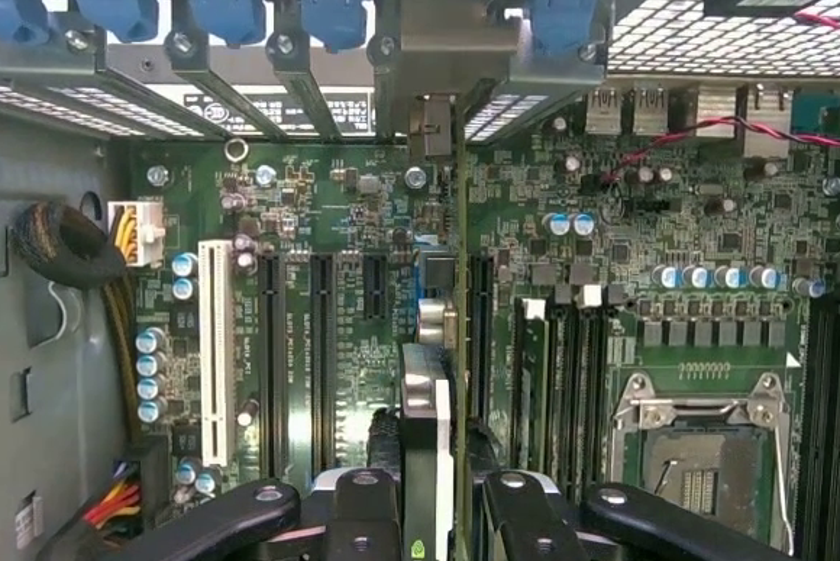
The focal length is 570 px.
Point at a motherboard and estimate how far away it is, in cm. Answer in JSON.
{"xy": [640, 294], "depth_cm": 23.1}
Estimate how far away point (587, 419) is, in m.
0.233
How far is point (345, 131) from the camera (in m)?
0.204
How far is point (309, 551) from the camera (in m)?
0.095
